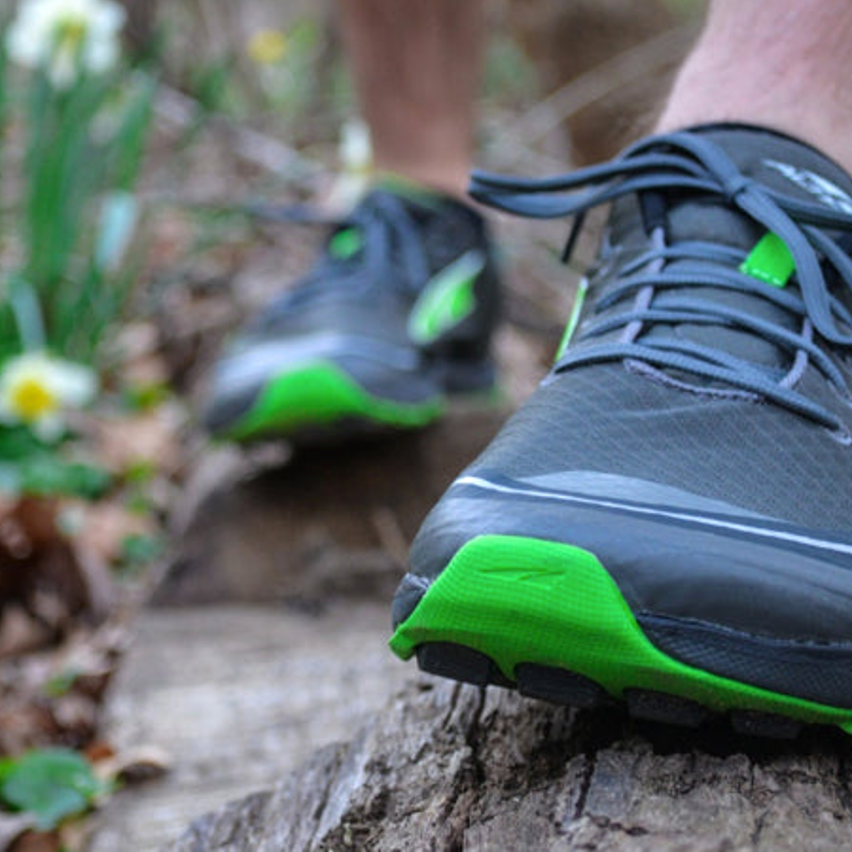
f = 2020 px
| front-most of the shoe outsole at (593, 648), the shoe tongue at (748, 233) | shoe outsole |
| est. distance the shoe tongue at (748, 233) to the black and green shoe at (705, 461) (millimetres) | 78 |
